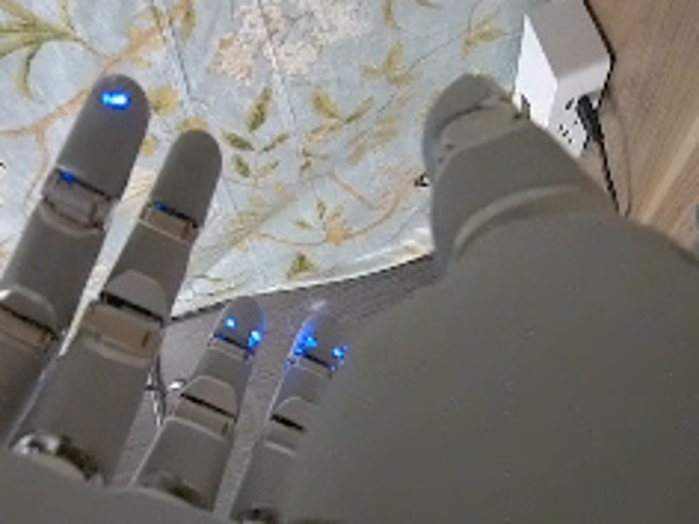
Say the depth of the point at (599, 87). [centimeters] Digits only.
62.0
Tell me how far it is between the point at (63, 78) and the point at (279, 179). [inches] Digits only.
10.2
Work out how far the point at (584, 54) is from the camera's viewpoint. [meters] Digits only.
0.601
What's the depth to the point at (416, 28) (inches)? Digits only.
23.4
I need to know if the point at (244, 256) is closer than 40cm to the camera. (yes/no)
no
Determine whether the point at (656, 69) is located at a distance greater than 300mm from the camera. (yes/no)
yes
